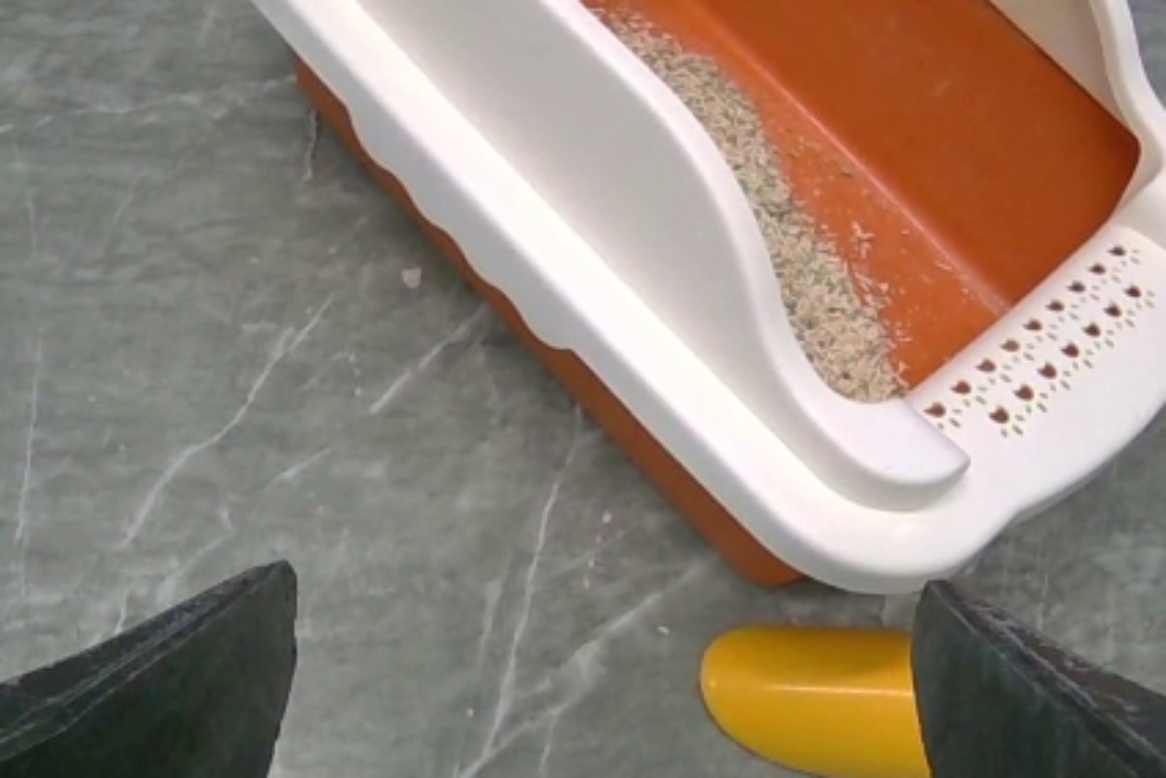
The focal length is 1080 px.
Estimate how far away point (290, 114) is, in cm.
48.4
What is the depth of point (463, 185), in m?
0.35
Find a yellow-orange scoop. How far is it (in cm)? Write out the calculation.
Pixel: (818, 696)
Edge pixels: (814, 773), (822, 627)
Span in the image = √((822 - 814)² + (773 - 627)²) = 146 px
Physical span ≈ 5.4 cm
Depth = focal length × physical span / span in the image = 1080 × 5.4 / 146 = 39.9 cm
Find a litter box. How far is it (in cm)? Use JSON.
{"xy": [914, 9], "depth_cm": 49.5}
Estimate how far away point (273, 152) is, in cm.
47.2
